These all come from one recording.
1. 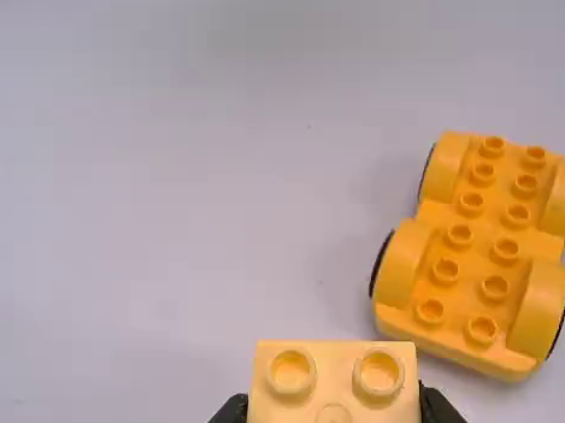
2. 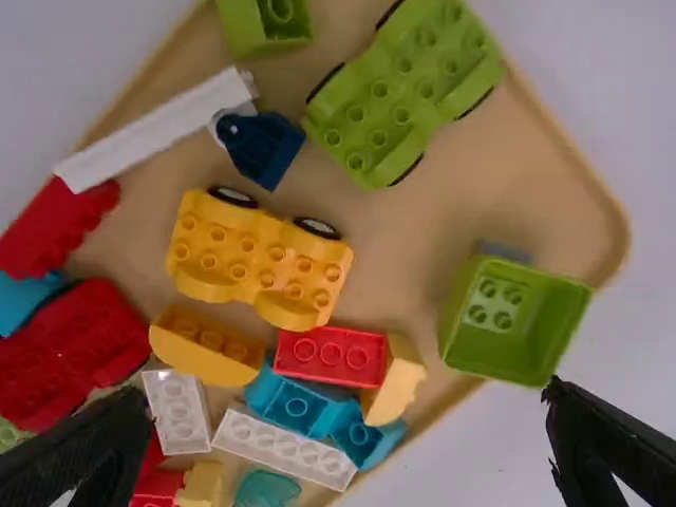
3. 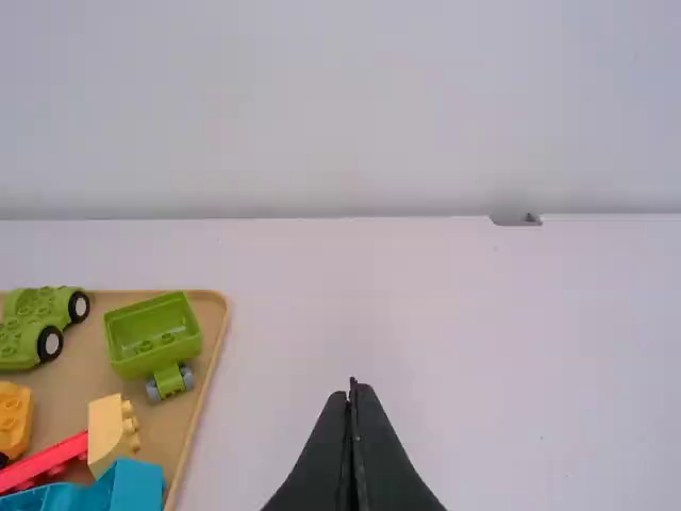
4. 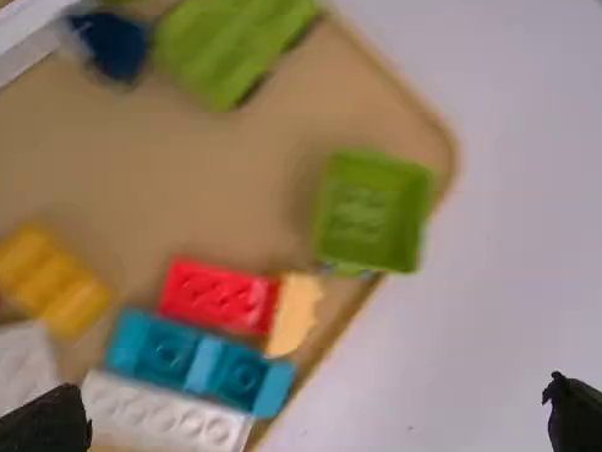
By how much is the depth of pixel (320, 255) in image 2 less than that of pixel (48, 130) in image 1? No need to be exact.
0.05 m

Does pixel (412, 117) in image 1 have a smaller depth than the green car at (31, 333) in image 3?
Yes

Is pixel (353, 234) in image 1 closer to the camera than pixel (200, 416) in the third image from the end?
Yes

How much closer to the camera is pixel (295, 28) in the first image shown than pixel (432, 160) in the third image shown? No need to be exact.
0.26 m

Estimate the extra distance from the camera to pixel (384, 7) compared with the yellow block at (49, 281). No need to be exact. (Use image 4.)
0.08 m

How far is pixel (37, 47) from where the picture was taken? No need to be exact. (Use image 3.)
0.47 m

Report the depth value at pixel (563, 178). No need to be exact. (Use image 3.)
0.58 m

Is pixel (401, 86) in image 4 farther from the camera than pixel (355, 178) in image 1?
Yes

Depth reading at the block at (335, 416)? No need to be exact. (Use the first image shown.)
0.08 m

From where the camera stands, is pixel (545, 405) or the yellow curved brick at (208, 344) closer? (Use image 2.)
The yellow curved brick at (208, 344)

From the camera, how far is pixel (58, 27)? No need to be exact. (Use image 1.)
0.34 m

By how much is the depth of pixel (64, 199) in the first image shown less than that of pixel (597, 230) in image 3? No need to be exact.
0.32 m

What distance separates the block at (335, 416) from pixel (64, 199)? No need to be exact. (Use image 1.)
0.19 m

